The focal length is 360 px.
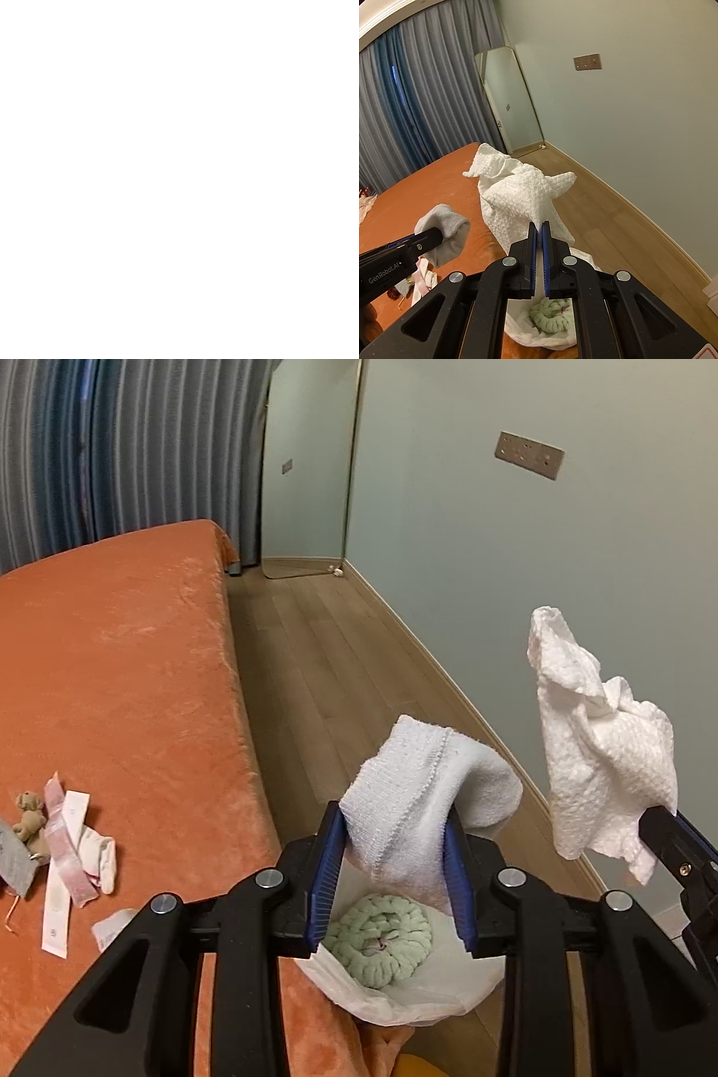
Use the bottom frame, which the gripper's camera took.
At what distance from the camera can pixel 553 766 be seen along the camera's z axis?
138 mm

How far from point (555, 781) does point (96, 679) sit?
72.3cm

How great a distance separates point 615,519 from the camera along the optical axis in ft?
1.908

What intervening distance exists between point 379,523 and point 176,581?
1.116 meters

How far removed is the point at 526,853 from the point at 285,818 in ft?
2.300

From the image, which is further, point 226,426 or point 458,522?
point 226,426

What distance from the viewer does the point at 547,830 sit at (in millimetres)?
960

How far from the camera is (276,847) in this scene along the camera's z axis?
1.434 feet

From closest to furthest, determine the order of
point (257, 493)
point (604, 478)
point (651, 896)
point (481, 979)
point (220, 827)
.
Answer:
point (481, 979) → point (220, 827) → point (604, 478) → point (651, 896) → point (257, 493)

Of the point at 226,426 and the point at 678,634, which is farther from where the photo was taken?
the point at 226,426

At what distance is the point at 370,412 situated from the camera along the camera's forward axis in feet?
4.525

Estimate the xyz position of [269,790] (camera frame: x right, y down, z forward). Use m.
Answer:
(-0.256, 0.206, 1.000)

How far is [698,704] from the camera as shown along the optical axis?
19.86 inches

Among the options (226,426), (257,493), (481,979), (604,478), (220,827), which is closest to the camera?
(481,979)

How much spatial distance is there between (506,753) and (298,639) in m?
0.970

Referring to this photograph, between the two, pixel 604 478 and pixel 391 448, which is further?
pixel 391 448

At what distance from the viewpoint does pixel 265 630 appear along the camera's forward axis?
1.549m

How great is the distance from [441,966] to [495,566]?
3.461 ft

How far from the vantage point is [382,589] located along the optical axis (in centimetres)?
170.3

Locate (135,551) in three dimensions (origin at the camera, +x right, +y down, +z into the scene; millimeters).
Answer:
(-776, -558, 972)

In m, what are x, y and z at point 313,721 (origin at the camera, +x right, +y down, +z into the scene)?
(-0.151, 0.011, 1.213)

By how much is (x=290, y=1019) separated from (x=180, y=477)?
208.2cm

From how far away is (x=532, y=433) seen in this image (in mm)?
688
